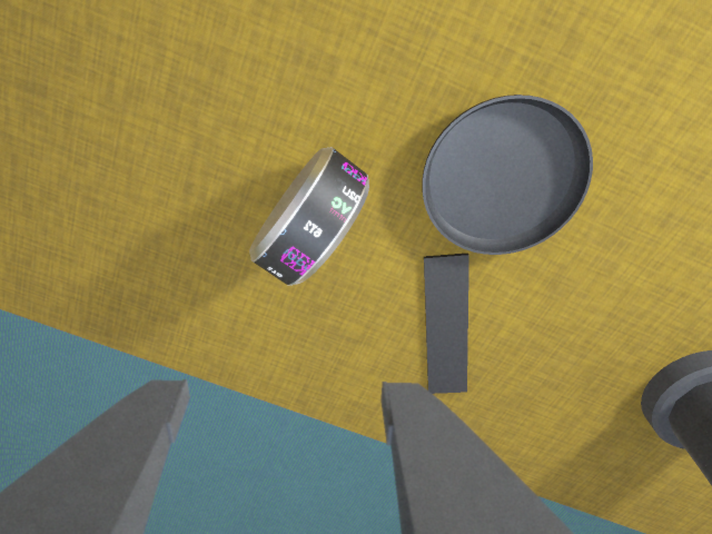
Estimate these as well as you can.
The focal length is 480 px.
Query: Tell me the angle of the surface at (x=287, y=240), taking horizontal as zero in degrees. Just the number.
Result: 3
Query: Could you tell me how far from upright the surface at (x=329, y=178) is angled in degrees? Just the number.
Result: 35
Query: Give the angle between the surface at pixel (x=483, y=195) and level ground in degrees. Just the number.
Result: 0
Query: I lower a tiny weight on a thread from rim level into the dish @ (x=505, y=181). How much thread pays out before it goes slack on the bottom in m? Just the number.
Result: 0.012
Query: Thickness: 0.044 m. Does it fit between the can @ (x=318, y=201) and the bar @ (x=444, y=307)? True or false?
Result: true
